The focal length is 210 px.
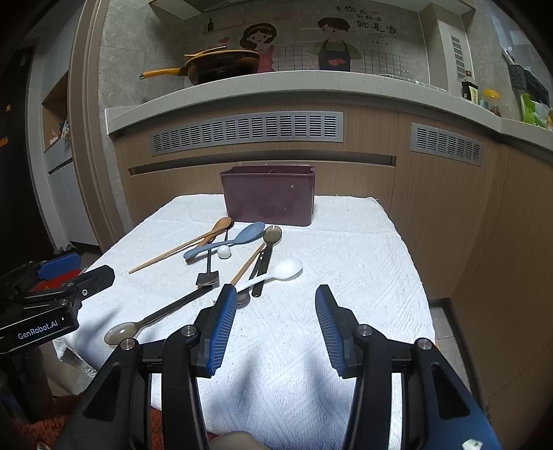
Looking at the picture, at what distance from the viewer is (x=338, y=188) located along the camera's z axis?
55.7 centimetres

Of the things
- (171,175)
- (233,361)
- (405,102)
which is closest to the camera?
(233,361)

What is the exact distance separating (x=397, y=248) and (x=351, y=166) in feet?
0.940

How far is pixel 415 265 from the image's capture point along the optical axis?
63.0 cm

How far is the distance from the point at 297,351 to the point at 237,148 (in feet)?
1.711

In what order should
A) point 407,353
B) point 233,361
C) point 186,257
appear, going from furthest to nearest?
point 186,257 → point 233,361 → point 407,353

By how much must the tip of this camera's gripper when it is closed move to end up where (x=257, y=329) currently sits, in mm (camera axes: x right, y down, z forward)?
(-21, 68, 90)

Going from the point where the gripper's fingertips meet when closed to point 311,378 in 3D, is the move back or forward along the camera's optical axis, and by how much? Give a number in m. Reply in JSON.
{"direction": "forward", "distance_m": 0.034}

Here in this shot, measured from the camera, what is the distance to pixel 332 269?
30.1 cm

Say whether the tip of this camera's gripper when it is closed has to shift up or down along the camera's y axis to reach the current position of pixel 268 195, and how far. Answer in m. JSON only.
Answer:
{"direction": "up", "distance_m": 0.111}

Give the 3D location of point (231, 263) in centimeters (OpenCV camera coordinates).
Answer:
(-6.9, 4.6, 32.8)

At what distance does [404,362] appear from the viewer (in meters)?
0.062

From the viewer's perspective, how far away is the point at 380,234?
1.216 feet

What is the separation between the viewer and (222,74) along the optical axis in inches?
24.13

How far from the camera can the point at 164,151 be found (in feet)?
1.920

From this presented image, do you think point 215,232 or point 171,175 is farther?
point 171,175

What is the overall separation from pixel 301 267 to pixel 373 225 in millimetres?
209

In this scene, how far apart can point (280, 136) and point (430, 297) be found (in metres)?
0.833

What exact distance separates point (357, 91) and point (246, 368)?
57.2 centimetres

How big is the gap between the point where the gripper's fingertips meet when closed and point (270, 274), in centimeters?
16.0

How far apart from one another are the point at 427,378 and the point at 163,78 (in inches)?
49.84

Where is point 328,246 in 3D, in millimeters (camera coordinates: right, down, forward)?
(91, 20, 355)

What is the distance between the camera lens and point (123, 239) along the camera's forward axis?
1.359ft

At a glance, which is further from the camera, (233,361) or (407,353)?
(233,361)

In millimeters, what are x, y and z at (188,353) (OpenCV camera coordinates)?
(-33, 44, 66)

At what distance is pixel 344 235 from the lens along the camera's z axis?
1.252ft

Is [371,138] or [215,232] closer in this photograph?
[215,232]
